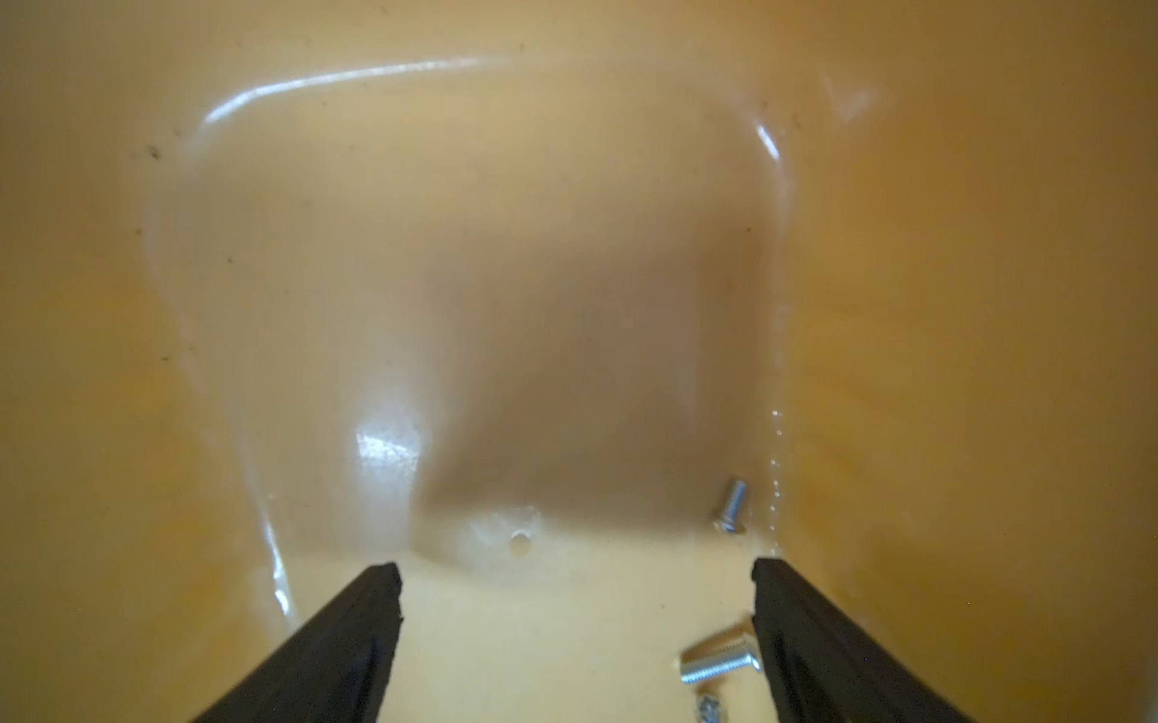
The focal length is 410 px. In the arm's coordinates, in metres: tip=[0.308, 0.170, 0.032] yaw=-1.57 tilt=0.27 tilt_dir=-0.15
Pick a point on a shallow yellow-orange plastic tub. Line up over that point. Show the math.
Shallow yellow-orange plastic tub: pixel (565, 219)
Going straight down, the gripper lands at: (571, 533)
Gap right in the picture ~ -0.002 m
Gap up in the picture ~ 0.078 m
Picture right, in the arm's axes = (cos(yaw), sin(yaw)) = (cos(-1.57), sin(-1.57)) = (0.001, -1.000)
Picture up, in the arm's axes = (-sin(yaw), cos(yaw)) = (1.000, 0.001)
Move = gap right * picture right + gap up * picture up = -0.002 * (0.001, -1.000) + 0.078 * (1.000, 0.001) = (0.078, 0.002) m
Target = tip + move = (0.308, 0.170) + (0.078, 0.002) = (0.386, 0.172) m
Length of the move = sqrt(0.078**2 + 0.002**2) = 0.078 m
Lined up before moving (within 0.02 m)? 0.078 >= 0.02, so no
